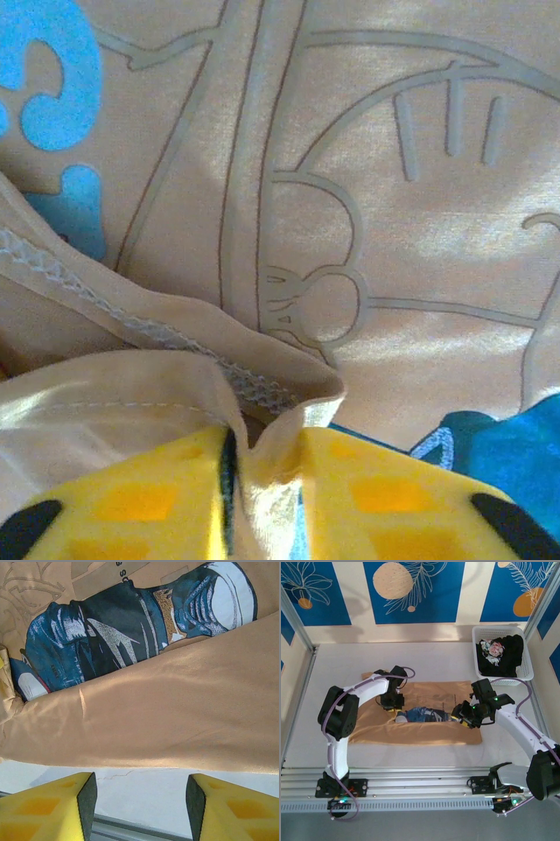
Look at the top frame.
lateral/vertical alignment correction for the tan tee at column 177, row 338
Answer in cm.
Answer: 1.7 cm left / 2.3 cm up
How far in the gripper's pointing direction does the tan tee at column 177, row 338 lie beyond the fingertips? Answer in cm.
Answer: ~0.6 cm
